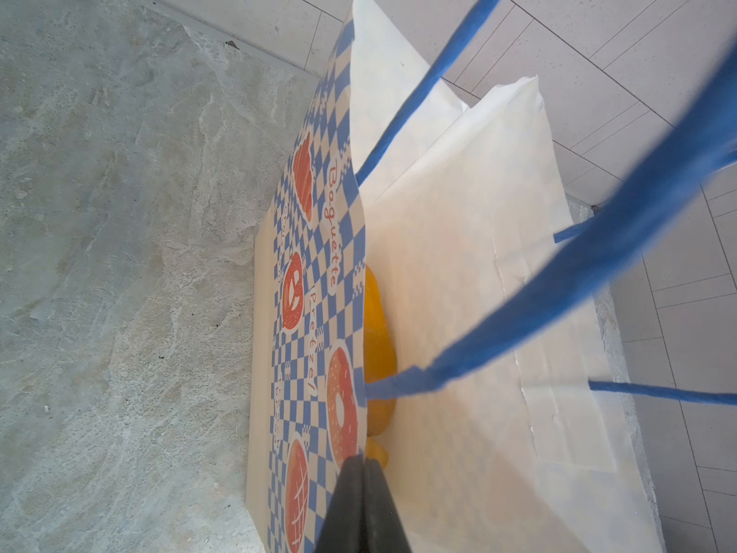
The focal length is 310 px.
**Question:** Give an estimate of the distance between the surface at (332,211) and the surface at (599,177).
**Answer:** 838 millimetres

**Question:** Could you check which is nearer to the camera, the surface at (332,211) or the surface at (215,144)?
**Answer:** the surface at (332,211)

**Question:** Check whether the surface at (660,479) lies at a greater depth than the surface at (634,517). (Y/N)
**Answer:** Y

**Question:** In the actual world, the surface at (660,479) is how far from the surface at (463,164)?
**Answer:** 845 millimetres

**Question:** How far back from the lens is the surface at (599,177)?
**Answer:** 739 millimetres

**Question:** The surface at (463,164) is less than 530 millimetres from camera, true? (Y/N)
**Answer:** Y

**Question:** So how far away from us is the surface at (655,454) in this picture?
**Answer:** 673 millimetres

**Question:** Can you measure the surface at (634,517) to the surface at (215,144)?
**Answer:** 478 millimetres

